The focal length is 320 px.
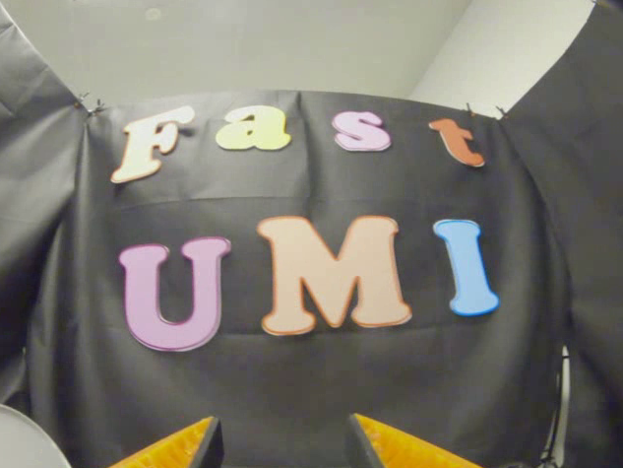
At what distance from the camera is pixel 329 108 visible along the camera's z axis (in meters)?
1.062

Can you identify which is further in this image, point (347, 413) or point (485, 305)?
point (485, 305)

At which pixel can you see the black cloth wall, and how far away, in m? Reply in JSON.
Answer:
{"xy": [288, 385], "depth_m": 0.548}

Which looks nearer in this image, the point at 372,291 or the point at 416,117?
the point at 372,291

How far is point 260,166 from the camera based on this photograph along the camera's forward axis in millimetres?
899

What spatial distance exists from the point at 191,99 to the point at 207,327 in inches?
39.93

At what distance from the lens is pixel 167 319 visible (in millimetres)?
615

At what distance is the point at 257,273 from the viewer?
69.1 centimetres

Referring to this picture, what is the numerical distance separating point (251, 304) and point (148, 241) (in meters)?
0.335

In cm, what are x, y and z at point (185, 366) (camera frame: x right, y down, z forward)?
(-25.3, 30.0, 54.9)

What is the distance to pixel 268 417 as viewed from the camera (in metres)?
0.504

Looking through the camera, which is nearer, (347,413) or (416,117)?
(347,413)

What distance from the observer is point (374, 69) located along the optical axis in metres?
2.346

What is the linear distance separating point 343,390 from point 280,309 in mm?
233

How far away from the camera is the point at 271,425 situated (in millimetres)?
495

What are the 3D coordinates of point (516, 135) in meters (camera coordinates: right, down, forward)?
(0.886, -0.523, 1.093)

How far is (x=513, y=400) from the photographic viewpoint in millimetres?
585

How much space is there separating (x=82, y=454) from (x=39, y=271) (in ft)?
1.871
